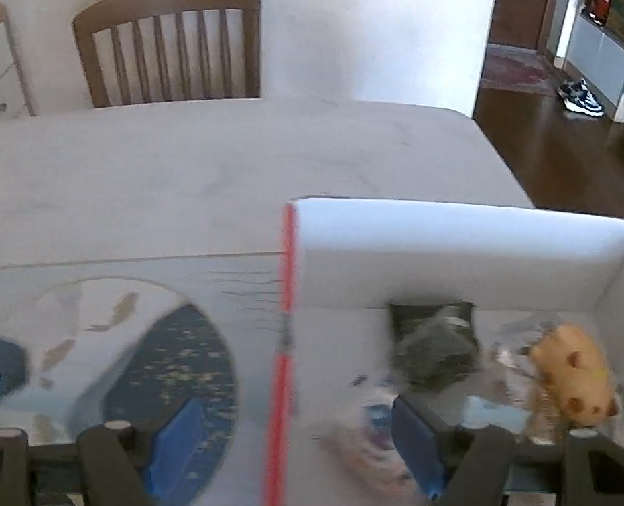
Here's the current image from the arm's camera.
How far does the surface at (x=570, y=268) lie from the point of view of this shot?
35.8 cm
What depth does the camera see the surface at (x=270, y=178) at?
51.6 cm
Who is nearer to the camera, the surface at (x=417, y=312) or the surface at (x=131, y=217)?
The surface at (x=417, y=312)
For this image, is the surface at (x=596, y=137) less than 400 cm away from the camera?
Yes
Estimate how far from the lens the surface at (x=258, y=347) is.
37.0 cm
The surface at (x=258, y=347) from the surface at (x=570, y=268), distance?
25.1 cm
